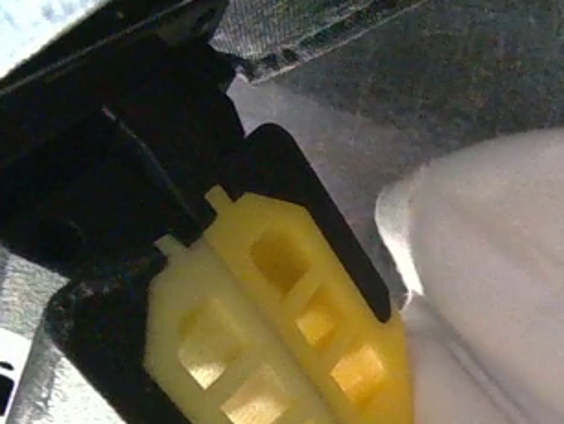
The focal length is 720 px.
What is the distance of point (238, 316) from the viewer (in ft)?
0.334

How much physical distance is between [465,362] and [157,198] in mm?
61

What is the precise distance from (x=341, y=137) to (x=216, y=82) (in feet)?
0.172

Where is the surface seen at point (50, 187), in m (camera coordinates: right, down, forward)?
(-0.030, -0.003, 0.101)

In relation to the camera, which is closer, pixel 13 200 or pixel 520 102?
pixel 13 200

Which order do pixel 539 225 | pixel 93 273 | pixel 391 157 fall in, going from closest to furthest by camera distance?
pixel 93 273 < pixel 539 225 < pixel 391 157

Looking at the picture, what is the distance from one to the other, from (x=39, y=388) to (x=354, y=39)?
0.410ft

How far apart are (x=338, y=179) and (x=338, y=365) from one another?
77mm

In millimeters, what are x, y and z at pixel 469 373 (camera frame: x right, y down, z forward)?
(33, 29, 123)

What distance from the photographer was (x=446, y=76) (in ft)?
0.524

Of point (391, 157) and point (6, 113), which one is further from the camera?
point (391, 157)

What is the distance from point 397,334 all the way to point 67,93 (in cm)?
6.5

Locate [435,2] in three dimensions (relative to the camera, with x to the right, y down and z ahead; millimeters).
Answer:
(36, -48, 166)

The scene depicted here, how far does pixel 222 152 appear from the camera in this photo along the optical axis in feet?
0.365

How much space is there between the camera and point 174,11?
0.123m

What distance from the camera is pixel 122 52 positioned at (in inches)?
4.43

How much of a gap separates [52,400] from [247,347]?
0.026 m

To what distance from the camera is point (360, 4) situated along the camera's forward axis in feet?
0.607

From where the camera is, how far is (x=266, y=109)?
21.7 centimetres

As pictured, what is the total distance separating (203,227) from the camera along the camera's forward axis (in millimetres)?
104

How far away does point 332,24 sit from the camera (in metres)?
0.195

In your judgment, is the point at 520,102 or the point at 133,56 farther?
the point at 520,102

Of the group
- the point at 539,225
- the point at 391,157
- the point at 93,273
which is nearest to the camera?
the point at 93,273
